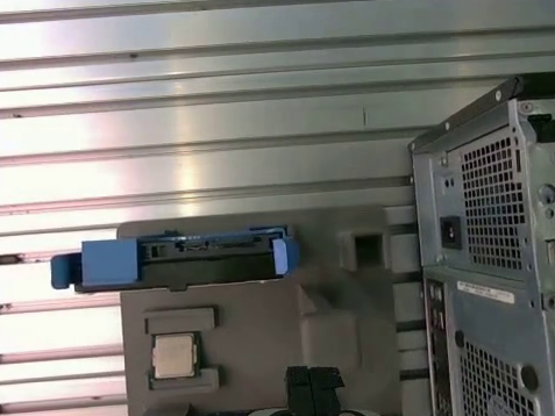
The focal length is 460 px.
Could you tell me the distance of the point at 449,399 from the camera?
325 mm

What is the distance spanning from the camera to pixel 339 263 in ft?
1.216

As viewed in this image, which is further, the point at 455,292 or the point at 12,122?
the point at 12,122

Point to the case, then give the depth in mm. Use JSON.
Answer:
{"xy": [492, 264], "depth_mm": 277}

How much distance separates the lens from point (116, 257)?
0.217 meters

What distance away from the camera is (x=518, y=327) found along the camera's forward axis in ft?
0.745

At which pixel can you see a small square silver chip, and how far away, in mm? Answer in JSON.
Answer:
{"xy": [175, 358], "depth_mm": 354}

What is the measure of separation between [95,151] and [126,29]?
0.105 metres

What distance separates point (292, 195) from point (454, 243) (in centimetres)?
13.0

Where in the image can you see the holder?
(341,312)

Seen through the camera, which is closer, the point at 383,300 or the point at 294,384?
the point at 294,384

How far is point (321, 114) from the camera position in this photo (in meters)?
0.383

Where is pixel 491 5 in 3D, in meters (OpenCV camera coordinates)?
(0.183, -0.173, 0.391)

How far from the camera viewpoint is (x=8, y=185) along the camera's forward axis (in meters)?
0.377

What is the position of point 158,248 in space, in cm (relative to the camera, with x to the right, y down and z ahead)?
(-5.7, 1.9, 22.2)

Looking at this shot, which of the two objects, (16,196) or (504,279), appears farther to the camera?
(16,196)

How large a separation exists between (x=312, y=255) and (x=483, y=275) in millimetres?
135

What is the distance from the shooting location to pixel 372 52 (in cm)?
38.7

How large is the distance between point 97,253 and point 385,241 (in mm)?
202

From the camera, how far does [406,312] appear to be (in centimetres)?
37.5
